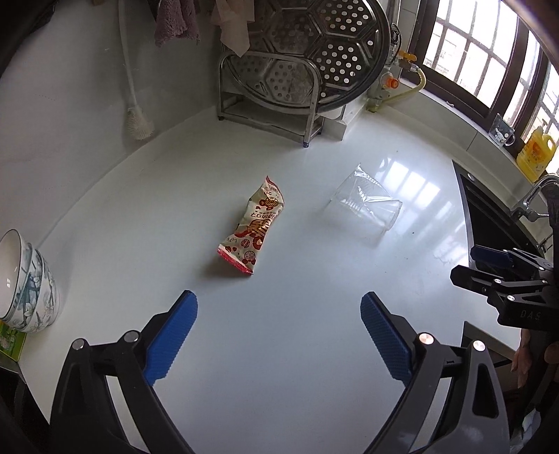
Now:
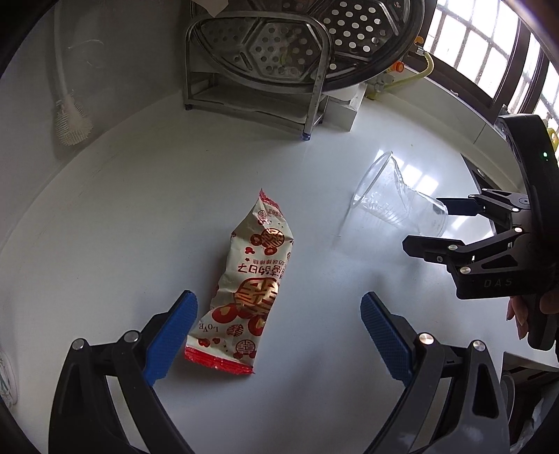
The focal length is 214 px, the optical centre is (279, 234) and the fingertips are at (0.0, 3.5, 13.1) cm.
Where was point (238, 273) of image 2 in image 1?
[250, 217]
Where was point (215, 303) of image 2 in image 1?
[236, 231]
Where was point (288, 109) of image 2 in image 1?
[293, 124]
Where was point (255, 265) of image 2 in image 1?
[260, 214]
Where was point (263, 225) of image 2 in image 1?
[267, 195]
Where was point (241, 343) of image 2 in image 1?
[248, 252]
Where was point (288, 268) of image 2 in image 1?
[278, 218]
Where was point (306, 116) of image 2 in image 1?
[305, 130]
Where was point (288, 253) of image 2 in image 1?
[279, 209]
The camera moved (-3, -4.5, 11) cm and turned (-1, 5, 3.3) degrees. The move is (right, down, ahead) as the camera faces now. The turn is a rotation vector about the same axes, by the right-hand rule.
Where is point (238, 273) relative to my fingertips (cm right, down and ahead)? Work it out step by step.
In image 1: (250, 217)
Lens distortion: small
With the camera's turn undone = (250, 217) rotated by (1, -5, -3.3) degrees = (230, 215)
Parallax in y = 215 - 273 = -58 px
Pixels from centre = 215 - 234 = -19 px
Depth = (focal length × move down - pixels from centre × move ahead) / parallax = (214 × (-4.5) - (-19) × 11) / (-58) = (-963 - (-209)) / (-58) = -754 / (-58) = 13.0 cm
Right of the camera ≈ -2.6 cm
Down from the camera ≈ 2.5 cm
From the fingertips = (right, down, depth) - fingertips = (-2.6, 2.5, 13.0) - (0.0, 3.5, 13.1) = (-2.6, -1.0, -0.1) cm
Would the fingertips close on that exact spot? maybe
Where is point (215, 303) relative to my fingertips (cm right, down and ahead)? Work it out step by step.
In image 1: (236, 231)
Lens distortion: small
With the camera's turn undone = (236, 231) rotated by (1, -5, -3.3) degrees = (216, 230)
Parallax in y = 230 - 303 = -73 px
Pixels from centre = 230 - 234 = -4 px
Depth = (focal length × move down - pixels from centre × move ahead) / parallax = (214 × (-4.5) - (-4) × 11) / (-73) = (-963 - (-44)) / (-73) = -919 / (-73) = 12.6 cm
Right of the camera ≈ -4.1 cm
Down from the camera ≈ 4.4 cm
From the fingertips = (right, down, depth) - fingertips = (-4.1, 4.4, 12.6) - (0.0, 3.5, 13.1) = (-4.1, 0.9, -0.5) cm
Would the fingertips close on that exact spot? maybe
